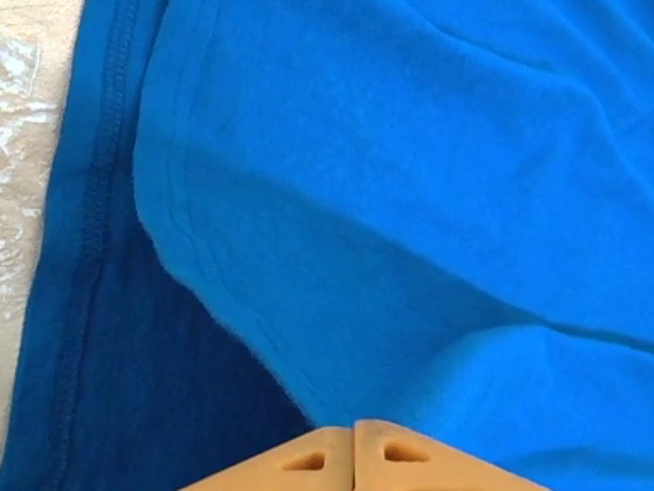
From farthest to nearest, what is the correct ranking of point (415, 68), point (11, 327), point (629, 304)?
1. point (629, 304)
2. point (415, 68)
3. point (11, 327)

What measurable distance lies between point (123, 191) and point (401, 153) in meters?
0.113

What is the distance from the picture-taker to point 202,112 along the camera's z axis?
0.752 feet

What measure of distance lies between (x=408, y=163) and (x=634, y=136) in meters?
0.158

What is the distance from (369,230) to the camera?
25.7cm

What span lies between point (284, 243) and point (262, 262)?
11mm

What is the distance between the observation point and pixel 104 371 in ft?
0.666

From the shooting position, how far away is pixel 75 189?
8.10 inches

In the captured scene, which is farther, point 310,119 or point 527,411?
point 527,411

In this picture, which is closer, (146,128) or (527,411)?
(146,128)

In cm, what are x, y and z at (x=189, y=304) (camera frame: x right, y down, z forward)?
(-4.5, 1.9, 21.9)

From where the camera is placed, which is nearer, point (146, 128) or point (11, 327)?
point (11, 327)

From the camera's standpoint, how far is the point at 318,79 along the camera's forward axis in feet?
0.833

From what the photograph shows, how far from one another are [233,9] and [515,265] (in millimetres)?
162

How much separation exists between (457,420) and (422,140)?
0.113 m

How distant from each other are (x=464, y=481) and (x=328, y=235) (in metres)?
0.178

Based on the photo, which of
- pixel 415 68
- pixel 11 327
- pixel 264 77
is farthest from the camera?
pixel 415 68

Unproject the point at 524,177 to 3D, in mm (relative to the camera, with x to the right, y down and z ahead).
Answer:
(92, -32, 304)

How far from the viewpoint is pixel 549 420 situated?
0.285m

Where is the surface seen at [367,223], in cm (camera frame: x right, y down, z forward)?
(1.6, -0.9, 25.7)

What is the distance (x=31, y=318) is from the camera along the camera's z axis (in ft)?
0.638

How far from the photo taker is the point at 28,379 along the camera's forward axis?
0.629ft

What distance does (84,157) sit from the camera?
0.684 feet
